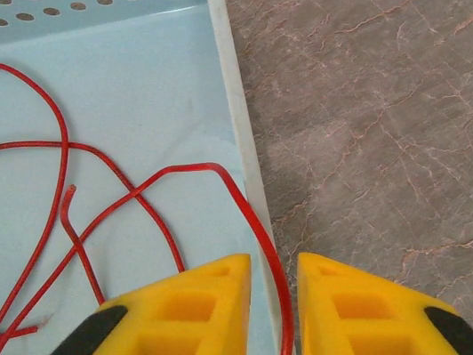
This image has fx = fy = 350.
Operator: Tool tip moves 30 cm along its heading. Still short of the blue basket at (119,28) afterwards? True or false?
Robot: false
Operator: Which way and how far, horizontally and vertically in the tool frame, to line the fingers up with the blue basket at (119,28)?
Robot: 9.1 cm left; 4.2 cm up
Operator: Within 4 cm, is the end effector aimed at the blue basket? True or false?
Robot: false
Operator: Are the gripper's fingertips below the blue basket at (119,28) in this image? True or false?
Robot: true
